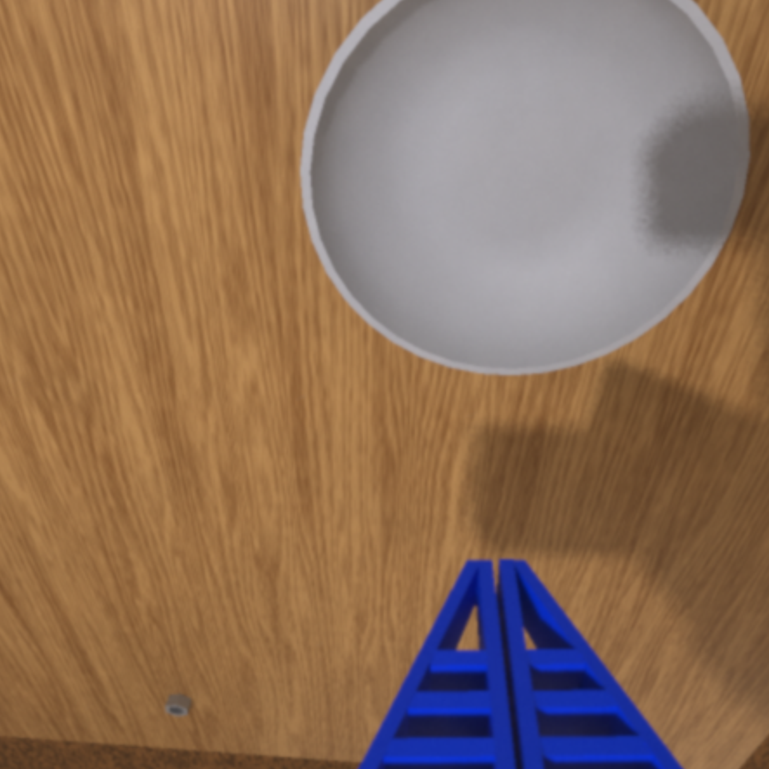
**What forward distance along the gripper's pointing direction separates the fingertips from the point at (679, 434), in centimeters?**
It's 17.3 cm.

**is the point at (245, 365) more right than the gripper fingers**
no

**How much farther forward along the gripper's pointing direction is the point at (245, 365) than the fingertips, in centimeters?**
Roughly 18.2 cm.

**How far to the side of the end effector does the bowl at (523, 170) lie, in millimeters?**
I'd say 24 mm right.

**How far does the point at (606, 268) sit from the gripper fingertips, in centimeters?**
Around 17.4 cm to the point at (606, 268).

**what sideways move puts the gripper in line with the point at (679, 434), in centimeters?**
For the point at (679, 434): 10.8 cm right.

